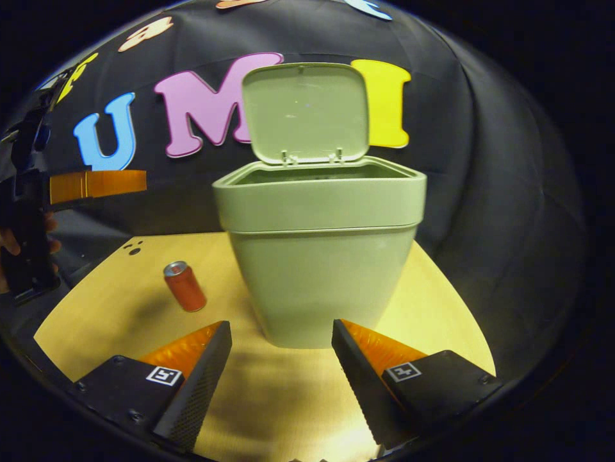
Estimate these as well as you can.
> How much distance separates the camera from the spot at pixel [302, 128]?
I'd estimate 28.6cm.
> How much distance separates the camera from the spot at pixel [400, 326]?
It's roughly 30.3cm from the lens.
> Tell me the distance from the camera to the spot at pixel [443, 242].
65.7cm or so.
> Between the spot at pixel [172, 231] and the spot at pixel [302, 128], what's the distance?
About 66.6cm apart.
